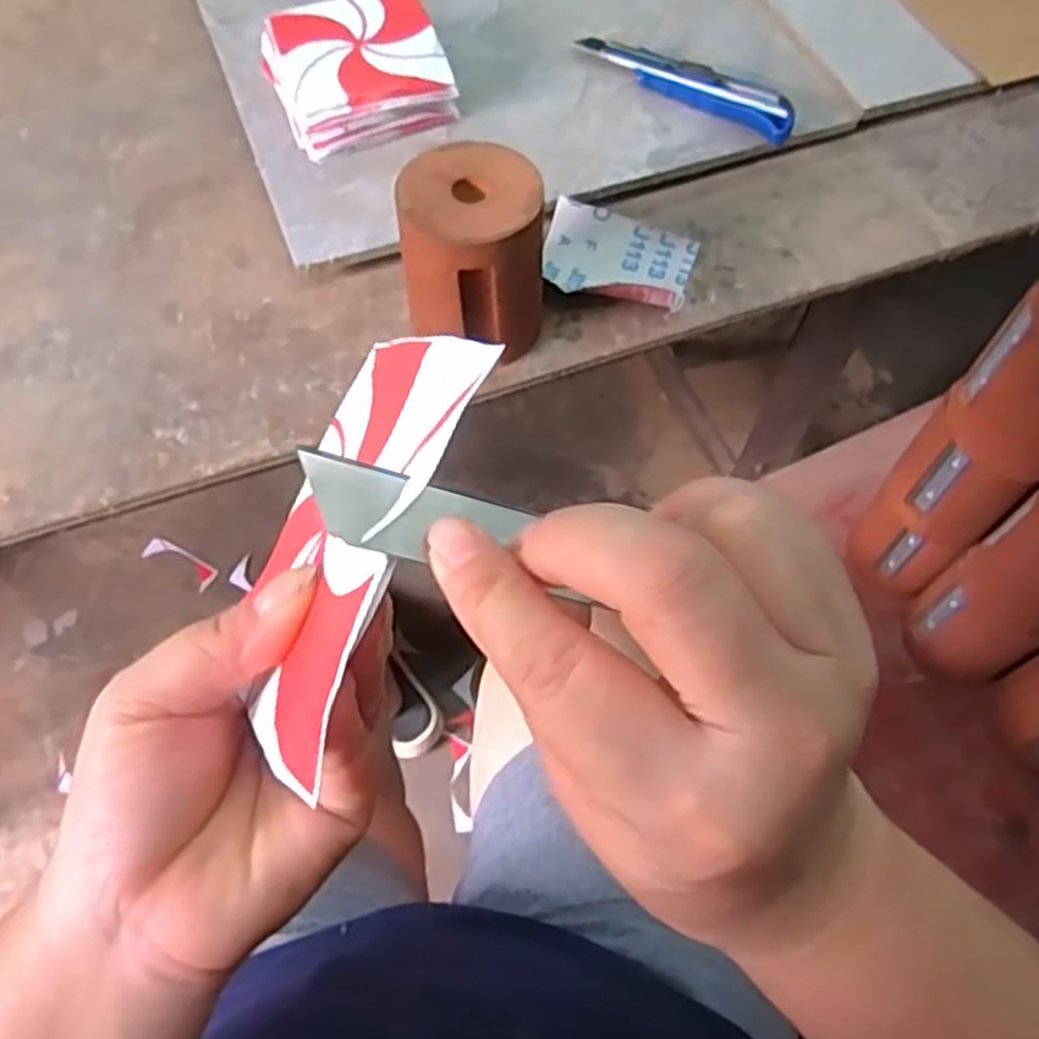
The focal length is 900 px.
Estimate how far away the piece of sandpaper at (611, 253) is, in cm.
56.1
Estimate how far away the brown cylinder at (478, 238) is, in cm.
50.5
